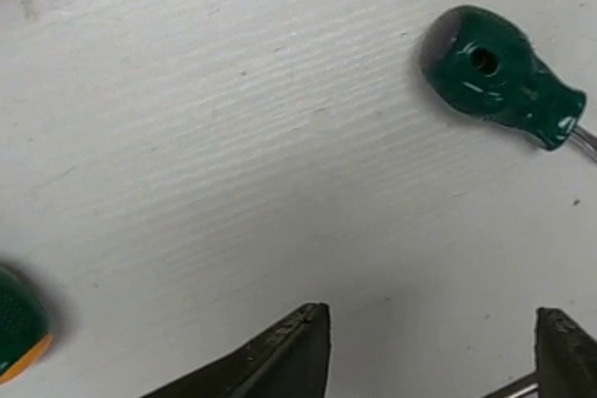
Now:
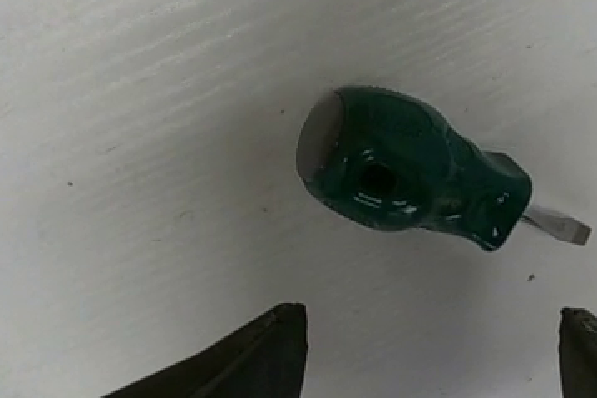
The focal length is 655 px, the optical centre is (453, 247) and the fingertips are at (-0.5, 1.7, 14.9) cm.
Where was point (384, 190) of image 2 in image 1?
[487, 72]
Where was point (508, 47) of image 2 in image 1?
[566, 4]
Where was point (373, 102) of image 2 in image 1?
[481, 14]
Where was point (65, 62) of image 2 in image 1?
out of view
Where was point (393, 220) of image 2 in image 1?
[486, 107]
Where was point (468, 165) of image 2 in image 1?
[543, 71]
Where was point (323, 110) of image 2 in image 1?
[442, 21]
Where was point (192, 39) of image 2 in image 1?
out of view
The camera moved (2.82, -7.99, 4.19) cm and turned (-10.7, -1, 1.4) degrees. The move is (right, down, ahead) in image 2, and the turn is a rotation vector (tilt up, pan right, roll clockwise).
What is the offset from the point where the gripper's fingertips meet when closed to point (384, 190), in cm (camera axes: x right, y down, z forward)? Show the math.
In image 1: (487, 72)
Lens distortion: small
With the camera's turn undone = (487, 72) rotated by (10.7, 1, -1.4) degrees = (495, -69)
Disparity in y = -69 - 190 = -259 px
Pixels from centre = -69 - 247 = -316 px
Depth = (focal length * move down - pixels from centre * move ahead) / disparity = (655 * (-7.99) - (-316) * 4.19) / (-259) = (-5233.45 - (-1324.04)) / (-259) = -3909.41 / (-259) = 15.1 cm
Right of the camera = (x - centre x) * depth / focal length = (384 - 453) * 15.1 / 655 = -1.6 cm
Down from the camera = (y - centre y) * depth / focal length = (190 - 247) * 15.1 / 655 = -1.3 cm
Offset = (right, down, depth) - fingertips = (-1.6, -1.3, 15.1) - (-0.5, 1.7, 14.9) = (-1.1, -3.0, 0.2) cm
Between the fingers? no
